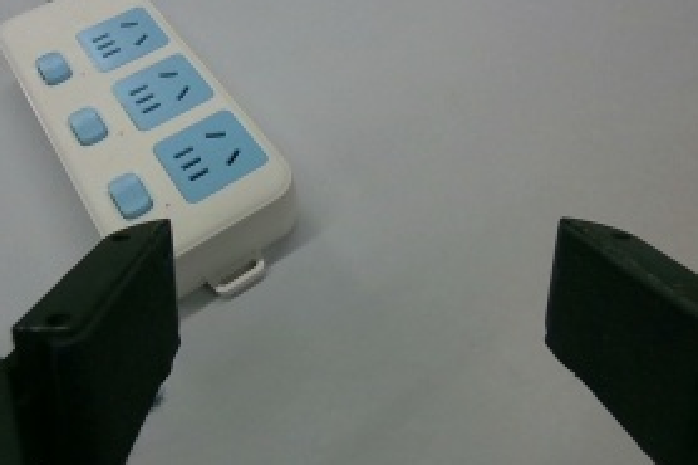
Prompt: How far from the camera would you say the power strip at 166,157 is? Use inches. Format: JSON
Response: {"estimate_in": 8.2}

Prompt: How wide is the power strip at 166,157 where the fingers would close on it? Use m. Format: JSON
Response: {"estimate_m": 0.072}

